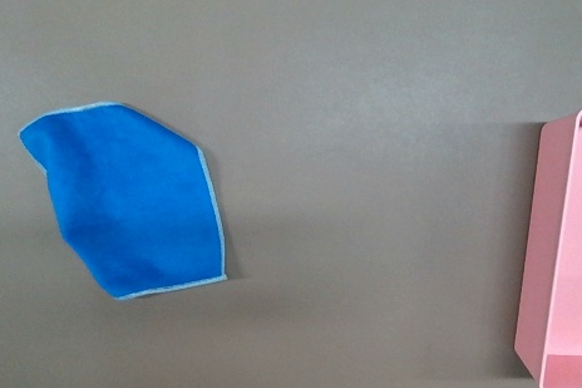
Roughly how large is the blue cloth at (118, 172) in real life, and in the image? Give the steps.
True size ≈ 23.9 cm
Edge pixels: (102, 104), (147, 294)
Apparent size = √((147 - 102)² + (294 - 104)²) = 195 px
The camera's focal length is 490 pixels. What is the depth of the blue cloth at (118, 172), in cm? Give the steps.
Distance from the camera = focal length × true size / apparent size = 490 × 23.9 / 195 = 60.1 cm
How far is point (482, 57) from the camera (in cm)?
57.5
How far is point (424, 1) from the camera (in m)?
0.563
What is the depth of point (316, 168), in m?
0.602
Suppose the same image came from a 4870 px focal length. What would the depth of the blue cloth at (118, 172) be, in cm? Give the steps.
Distance from the camera = focal length × true size / apparent size = 4870 × 23.9 / 195 = 596.9 cm
